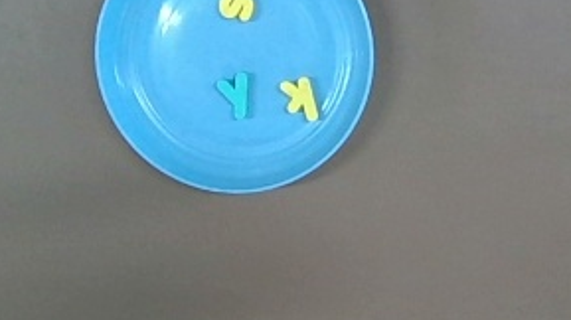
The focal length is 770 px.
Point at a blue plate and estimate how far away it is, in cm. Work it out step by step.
Location: (176, 38)
Endpoints: (95, 54), (372, 54)
Span in the image = 372 − 95 = 277 px
Real span ≈ 19.7 cm
Depth = focal length × real span / span in the image = 770 × 19.7 / 277 = 54.8 cm
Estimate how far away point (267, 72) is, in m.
0.56
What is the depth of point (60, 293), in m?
0.59
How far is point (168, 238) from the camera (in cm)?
58.3
